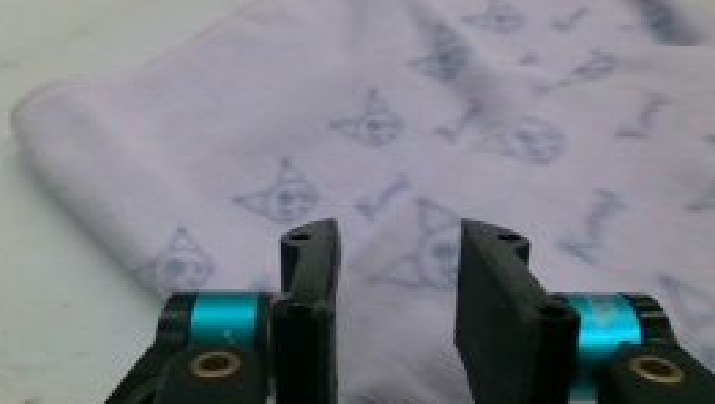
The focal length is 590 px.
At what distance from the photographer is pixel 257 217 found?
0.724 ft

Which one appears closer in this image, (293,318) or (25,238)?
(293,318)

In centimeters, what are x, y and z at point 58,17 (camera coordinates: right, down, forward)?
(-14.2, -8.7, 28.3)

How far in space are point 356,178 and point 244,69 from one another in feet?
0.257

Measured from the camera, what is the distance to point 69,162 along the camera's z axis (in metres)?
0.226

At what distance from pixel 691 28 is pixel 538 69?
9.4 cm

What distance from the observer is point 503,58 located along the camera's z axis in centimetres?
28.4

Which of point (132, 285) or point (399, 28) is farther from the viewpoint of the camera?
point (399, 28)

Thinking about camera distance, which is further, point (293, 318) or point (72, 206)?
point (72, 206)

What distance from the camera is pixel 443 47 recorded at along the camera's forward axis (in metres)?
0.285

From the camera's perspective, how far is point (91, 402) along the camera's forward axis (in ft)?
0.576

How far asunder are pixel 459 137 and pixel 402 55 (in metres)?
0.054

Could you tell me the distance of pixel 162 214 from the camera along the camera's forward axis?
0.715 feet

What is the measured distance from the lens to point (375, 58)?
0.277 meters

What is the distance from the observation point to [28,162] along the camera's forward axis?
0.230m

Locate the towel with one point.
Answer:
(528, 91)

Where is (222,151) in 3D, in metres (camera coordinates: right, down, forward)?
(-0.054, -0.020, 0.239)
